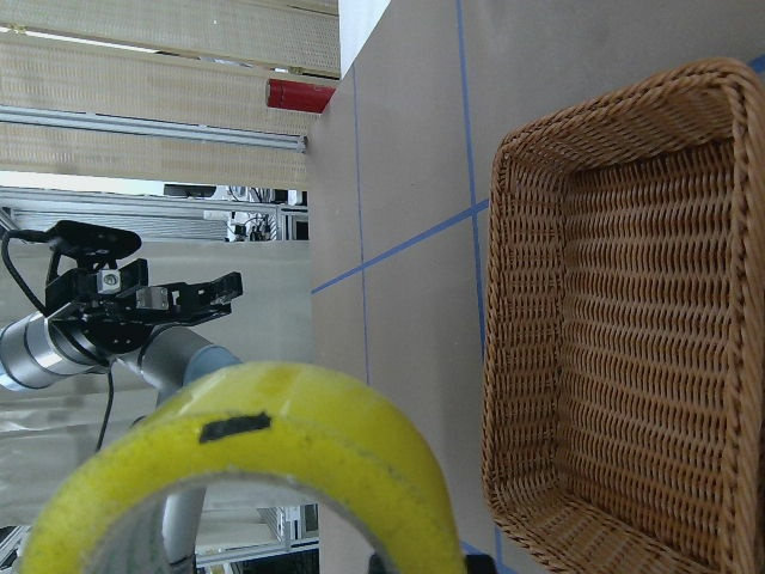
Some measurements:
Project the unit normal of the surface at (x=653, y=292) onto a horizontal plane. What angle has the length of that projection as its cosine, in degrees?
87 deg
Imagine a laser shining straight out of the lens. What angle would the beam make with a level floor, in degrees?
21 deg
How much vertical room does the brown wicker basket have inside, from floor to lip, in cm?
6.0 cm
